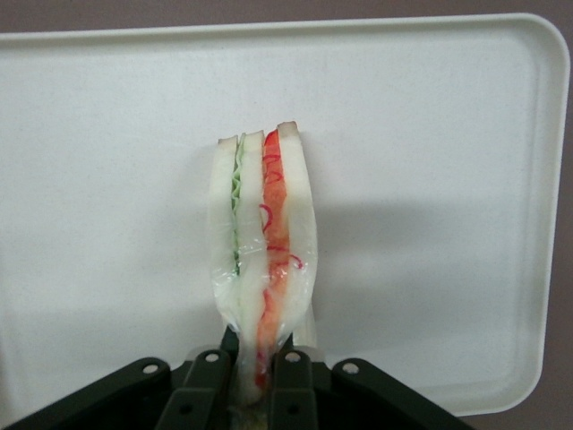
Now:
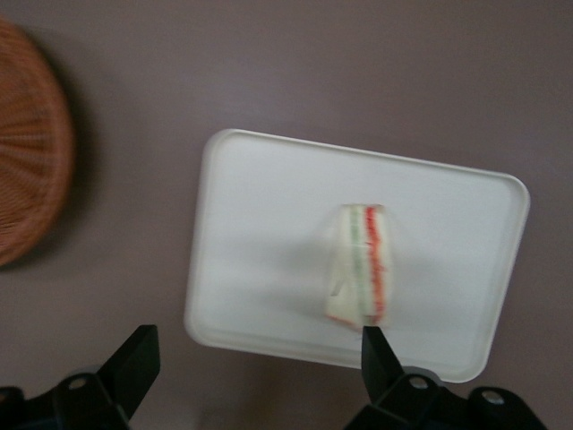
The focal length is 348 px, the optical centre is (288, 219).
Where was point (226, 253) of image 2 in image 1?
[28, 283]
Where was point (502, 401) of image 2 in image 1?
on the gripper
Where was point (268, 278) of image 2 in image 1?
[121, 311]
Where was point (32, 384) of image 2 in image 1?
out of view
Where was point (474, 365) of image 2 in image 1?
[521, 375]
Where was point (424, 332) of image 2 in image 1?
[425, 341]
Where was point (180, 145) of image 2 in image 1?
out of view
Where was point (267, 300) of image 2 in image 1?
[132, 350]
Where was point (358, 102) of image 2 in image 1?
out of view
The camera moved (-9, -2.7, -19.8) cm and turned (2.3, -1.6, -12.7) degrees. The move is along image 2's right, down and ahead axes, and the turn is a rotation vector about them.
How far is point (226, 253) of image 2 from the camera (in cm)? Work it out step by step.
Same point in image 1: (28, 283)
Lens distortion: small
Without the rotation = (28, 283) rotated by (-2.3, 1.6, 12.7) degrees = (33, 239)
Parallax in x = 33 − 226 = -193 px
Pixels from centre = 33 − 288 = -255 px
Depth = (focal length × move right − pixels from centre × move ahead) ÷ parallax = (348 × (-9) − (-255) × (-19.8)) ÷ (-193) = (-3132 − 5049) ÷ (-193) = -8181 ÷ (-193) = 42.4 cm
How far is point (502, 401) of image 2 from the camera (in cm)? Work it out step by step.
Same point in image 1: it moves with the camera, so can't triangulate
Depth ≈ 9.2 cm
